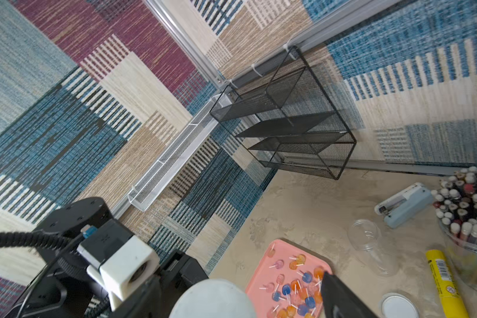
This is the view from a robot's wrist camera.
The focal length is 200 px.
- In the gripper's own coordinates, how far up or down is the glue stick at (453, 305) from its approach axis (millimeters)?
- Move the gripper 213 millimeters down.
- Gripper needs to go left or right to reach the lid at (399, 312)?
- My answer: right.
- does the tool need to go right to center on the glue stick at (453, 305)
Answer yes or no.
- yes
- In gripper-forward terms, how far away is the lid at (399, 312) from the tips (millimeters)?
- I'd say 154 millimeters.
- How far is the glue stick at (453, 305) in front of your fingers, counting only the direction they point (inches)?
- Looks like 5 inches.
